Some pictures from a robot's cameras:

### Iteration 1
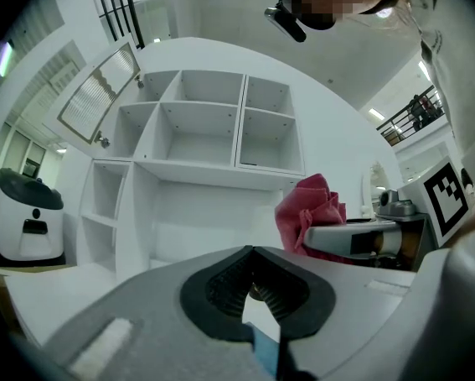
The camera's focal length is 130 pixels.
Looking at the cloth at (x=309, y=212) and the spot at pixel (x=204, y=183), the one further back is the spot at pixel (x=204, y=183).
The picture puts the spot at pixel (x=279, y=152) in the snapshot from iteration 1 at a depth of 71.3 cm.

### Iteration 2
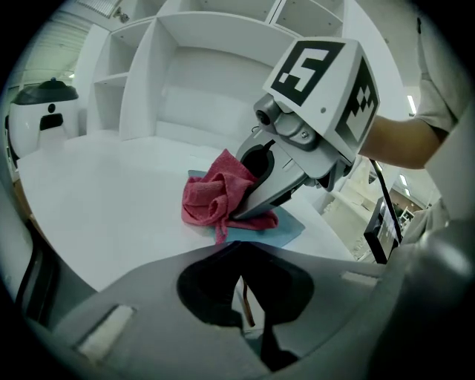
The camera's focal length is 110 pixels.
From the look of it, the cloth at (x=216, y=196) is 12.1 cm from the camera.
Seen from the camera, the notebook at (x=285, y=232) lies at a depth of 15.7 cm.
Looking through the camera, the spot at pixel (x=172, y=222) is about 11.7 cm away.
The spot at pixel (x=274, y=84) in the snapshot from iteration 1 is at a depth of 59.0 cm.

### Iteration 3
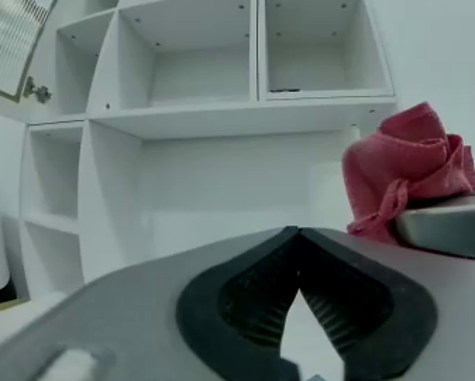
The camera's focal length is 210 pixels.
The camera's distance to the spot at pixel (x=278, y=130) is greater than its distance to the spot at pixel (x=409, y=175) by 47.1 cm.
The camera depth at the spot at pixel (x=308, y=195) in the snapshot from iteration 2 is 73.8 cm.
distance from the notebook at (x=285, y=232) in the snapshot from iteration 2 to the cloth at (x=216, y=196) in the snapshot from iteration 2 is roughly 11.9 cm
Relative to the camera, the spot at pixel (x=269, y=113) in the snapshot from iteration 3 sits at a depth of 40.1 cm.
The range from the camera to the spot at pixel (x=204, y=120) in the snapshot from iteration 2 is 50.4 cm.
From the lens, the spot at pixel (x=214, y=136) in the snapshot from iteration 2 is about 52.5 cm away.
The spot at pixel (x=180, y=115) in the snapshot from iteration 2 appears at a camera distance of 48.1 cm.
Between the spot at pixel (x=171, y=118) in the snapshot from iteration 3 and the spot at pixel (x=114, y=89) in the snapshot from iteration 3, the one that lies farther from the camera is the spot at pixel (x=114, y=89) in the snapshot from iteration 3.
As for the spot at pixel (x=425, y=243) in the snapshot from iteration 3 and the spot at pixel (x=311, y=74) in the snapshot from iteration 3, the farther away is the spot at pixel (x=311, y=74) in the snapshot from iteration 3.
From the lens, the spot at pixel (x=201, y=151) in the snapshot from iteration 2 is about 45.4 cm away.
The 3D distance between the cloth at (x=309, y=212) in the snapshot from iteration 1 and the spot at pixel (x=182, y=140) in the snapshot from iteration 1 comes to 78.3 cm.
